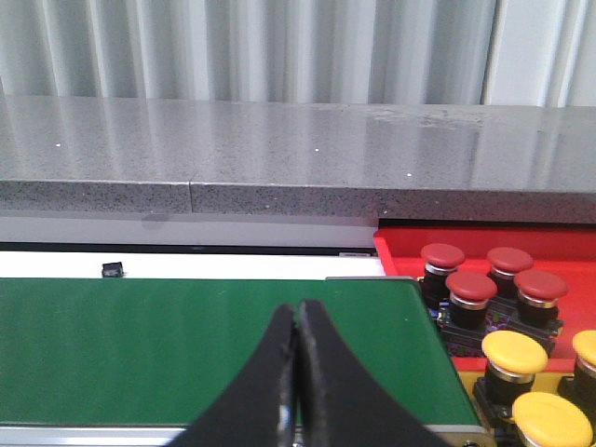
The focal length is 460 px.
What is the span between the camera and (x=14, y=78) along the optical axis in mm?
1097

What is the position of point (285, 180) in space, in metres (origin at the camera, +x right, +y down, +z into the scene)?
(-0.011, -0.038, 0.537)

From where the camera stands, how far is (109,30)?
3.381ft

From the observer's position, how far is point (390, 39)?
1.025m

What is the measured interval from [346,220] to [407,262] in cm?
8.7

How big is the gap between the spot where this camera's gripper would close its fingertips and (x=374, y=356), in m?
0.195

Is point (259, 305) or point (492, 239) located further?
point (492, 239)

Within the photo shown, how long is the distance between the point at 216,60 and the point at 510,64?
0.657 metres

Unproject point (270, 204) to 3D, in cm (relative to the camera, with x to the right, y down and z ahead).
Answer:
(-2.9, -1.0, 53.1)

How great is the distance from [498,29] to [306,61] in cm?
41.6

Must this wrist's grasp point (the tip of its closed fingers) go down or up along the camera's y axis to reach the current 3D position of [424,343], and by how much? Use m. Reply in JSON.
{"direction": "down", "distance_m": 0.055}

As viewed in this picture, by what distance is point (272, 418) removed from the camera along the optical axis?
6.7 centimetres

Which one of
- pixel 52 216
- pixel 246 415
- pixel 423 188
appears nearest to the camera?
pixel 246 415

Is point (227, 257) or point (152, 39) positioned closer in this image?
point (227, 257)

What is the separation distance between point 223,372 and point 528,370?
7.24 inches

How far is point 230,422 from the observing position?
0.216ft

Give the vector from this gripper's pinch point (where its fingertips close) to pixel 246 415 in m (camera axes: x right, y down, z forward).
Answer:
(-0.010, -0.002, -0.049)

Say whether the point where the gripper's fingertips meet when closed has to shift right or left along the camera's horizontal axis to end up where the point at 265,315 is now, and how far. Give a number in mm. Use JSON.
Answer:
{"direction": "left", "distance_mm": 24}

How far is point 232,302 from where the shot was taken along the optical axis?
350 millimetres

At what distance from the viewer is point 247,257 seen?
21.97 inches

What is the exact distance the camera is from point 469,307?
0.355 metres

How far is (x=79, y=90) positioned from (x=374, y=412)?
1.187 m

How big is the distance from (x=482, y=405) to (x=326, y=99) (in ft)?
2.907

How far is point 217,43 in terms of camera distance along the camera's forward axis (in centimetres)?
105.8

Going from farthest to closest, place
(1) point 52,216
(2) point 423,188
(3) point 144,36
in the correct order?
(3) point 144,36 → (1) point 52,216 → (2) point 423,188

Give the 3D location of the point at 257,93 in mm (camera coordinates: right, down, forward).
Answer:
(-91, -287, 1107)

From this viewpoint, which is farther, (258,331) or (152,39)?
(152,39)
